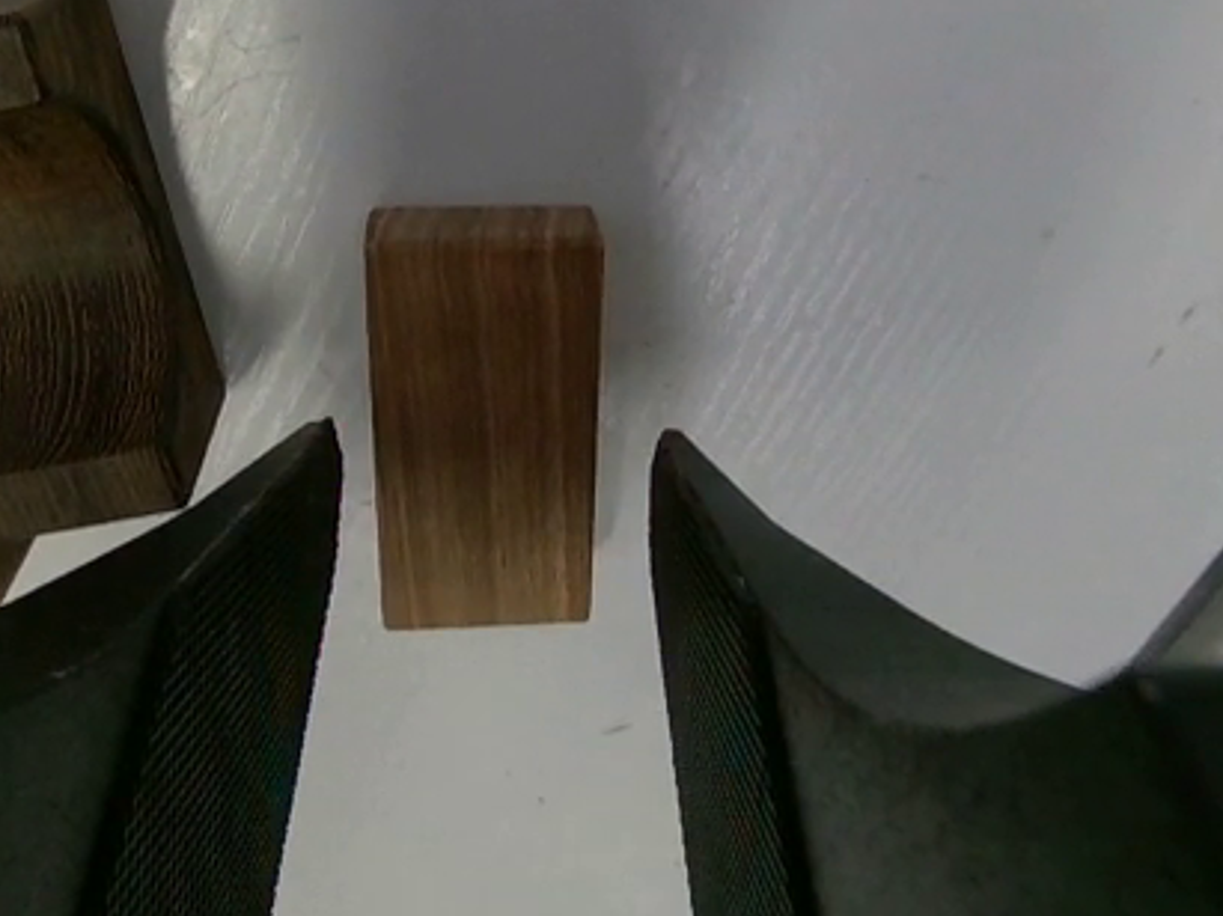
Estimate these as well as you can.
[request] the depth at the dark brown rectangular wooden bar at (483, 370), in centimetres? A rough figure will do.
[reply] The dark brown rectangular wooden bar at (483, 370) appears at a camera distance of 14 centimetres.
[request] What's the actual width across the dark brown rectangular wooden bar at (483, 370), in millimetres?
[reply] The width of the dark brown rectangular wooden bar at (483, 370) is 28 millimetres.
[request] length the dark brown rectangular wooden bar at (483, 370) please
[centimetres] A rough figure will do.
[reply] Physically, the dark brown rectangular wooden bar at (483, 370) is about 5 centimetres in length.
